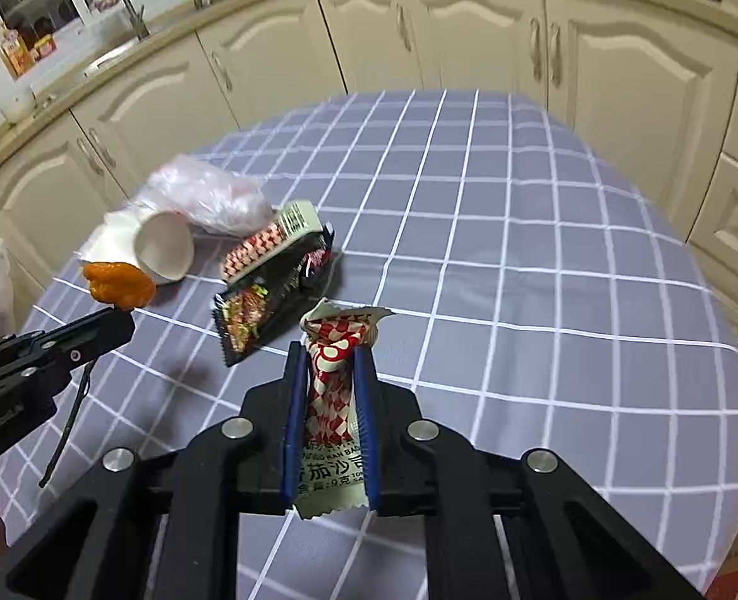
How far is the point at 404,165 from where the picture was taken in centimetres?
28.7

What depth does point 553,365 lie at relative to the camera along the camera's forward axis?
6.81 inches

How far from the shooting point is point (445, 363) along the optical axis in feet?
0.617

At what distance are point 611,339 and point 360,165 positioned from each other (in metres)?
0.223

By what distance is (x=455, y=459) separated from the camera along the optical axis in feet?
0.247

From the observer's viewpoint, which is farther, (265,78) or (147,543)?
(265,78)

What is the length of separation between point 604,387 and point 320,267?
16.4cm

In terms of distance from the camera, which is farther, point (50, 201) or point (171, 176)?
point (50, 201)

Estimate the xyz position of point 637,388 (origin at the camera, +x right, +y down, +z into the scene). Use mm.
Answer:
(131, 46, 153)

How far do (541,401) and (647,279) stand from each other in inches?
3.91

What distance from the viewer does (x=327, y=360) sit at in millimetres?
121

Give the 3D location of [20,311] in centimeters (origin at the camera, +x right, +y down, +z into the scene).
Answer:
(-108.3, 7.2, 86.0)

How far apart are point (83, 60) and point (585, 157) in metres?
1.696

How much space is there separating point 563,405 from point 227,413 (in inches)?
6.68

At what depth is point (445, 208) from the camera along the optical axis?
0.250 meters

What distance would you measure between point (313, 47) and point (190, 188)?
1138 millimetres

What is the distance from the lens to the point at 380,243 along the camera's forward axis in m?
0.245

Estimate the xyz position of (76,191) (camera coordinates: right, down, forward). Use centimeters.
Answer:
(-84.8, -29.7, 86.6)

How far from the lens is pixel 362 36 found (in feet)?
3.268

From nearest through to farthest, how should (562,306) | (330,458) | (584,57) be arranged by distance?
(330,458) → (562,306) → (584,57)

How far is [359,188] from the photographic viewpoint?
28.2cm

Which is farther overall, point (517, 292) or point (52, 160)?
point (52, 160)

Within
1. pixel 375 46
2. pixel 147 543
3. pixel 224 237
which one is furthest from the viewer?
pixel 375 46
